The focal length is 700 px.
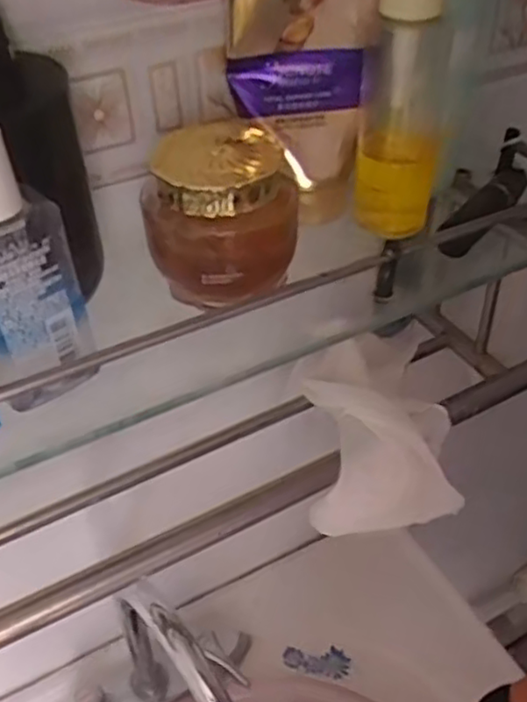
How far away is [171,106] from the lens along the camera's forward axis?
1.238ft

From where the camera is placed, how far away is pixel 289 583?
627 mm

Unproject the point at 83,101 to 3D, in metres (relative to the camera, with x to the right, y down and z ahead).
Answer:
(-0.086, -0.118, 0.353)

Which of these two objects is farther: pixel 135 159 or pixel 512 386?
pixel 512 386

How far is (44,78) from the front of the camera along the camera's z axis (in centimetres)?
30.8

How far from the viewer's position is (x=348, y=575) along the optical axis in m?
0.623

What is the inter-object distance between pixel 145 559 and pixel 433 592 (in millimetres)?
347

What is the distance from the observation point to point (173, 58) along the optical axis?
1.196 ft

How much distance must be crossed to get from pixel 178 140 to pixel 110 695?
470 mm

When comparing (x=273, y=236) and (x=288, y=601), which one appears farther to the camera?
(x=288, y=601)

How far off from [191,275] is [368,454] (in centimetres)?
15.7

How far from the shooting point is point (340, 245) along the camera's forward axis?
1.322 feet

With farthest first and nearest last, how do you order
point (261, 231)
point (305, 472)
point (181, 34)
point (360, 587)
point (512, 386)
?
point (360, 587) > point (512, 386) > point (305, 472) > point (181, 34) > point (261, 231)

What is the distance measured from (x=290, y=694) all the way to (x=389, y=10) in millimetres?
506

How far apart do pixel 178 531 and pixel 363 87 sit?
0.251 m

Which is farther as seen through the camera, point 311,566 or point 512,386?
point 311,566

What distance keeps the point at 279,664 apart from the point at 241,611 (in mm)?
59

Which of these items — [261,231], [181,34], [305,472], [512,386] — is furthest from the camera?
[512,386]

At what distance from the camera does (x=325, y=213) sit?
0.394 metres

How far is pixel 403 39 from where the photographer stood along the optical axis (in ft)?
1.105

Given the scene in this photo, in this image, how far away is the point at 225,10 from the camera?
1.161 feet

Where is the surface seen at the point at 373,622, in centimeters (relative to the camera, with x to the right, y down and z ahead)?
(10.2, 25.0, 61.2)

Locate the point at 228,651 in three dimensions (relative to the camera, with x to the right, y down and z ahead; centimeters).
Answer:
(-3.1, 26.6, 59.0)
